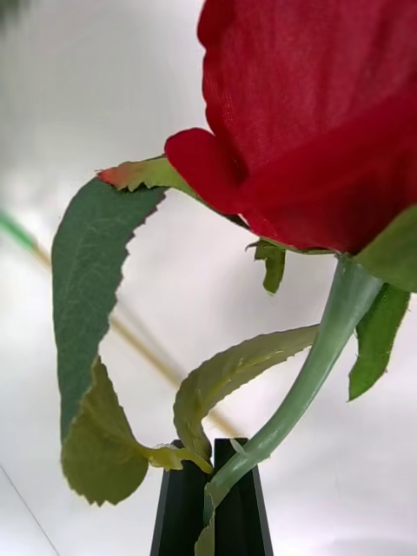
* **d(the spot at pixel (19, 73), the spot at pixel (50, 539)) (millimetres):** 248
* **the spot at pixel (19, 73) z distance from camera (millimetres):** 133
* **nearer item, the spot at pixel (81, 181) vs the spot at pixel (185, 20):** spot at pixel (185, 20)
